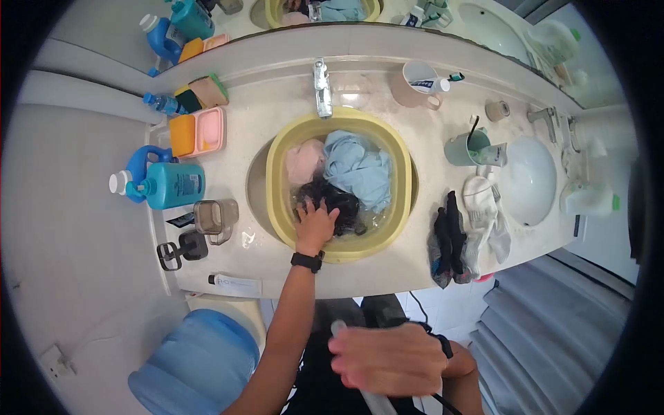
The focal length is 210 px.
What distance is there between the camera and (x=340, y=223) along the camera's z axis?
21.04 inches

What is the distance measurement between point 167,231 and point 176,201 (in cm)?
22.3

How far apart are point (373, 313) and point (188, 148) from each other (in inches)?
27.76

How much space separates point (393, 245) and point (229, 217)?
1.339ft

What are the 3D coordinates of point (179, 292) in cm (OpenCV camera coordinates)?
(-44.4, 25.6, 52.4)

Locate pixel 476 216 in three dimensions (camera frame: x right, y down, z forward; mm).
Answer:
(408, 15, 449)

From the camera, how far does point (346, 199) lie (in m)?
0.525

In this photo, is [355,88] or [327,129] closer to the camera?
[355,88]

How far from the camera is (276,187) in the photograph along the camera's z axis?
1.639 ft

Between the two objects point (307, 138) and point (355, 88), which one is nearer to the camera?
point (355, 88)

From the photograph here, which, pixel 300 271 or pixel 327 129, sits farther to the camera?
pixel 327 129

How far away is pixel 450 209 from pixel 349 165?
0.270 metres

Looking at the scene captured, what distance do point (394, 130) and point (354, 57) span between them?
0.199 m

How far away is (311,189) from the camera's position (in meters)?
0.542

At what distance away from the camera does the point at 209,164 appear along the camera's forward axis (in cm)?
49.4

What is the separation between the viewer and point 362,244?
0.506 meters

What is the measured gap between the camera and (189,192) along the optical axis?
1.392 ft

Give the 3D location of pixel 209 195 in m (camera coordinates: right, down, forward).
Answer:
(-0.297, -0.040, 0.506)

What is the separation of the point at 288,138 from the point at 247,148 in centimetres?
10.5

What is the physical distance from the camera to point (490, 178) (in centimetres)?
41.9

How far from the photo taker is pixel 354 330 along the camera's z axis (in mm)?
158
